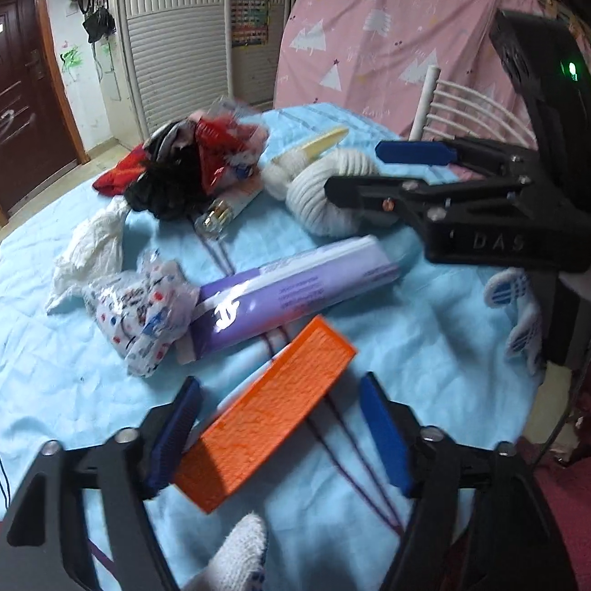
1. Does the orange block surpass 0.061 metres in width?
[A] Yes
[B] No
B
